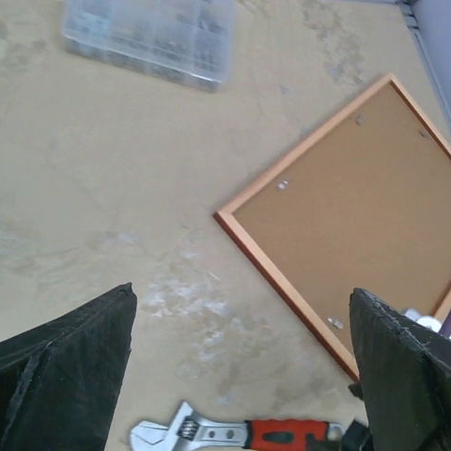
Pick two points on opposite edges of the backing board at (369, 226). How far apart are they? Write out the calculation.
Real span ≈ 34.1 cm
Edges: (301, 143), (442, 316)
Apparent span = sqrt((442 - 301)^2 + (316 - 143)^2) = 223 px
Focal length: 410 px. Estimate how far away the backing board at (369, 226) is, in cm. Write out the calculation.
Distance from the camera = focal length * real span / apparent span = 410 * 34.1 / 223 = 62.7 cm
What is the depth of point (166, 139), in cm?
51.0
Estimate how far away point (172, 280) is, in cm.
46.6
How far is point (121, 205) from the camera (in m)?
0.465
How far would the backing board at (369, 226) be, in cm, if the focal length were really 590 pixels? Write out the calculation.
Distance from the camera = focal length * real span / apparent span = 590 * 34.1 / 223 = 90.2 cm
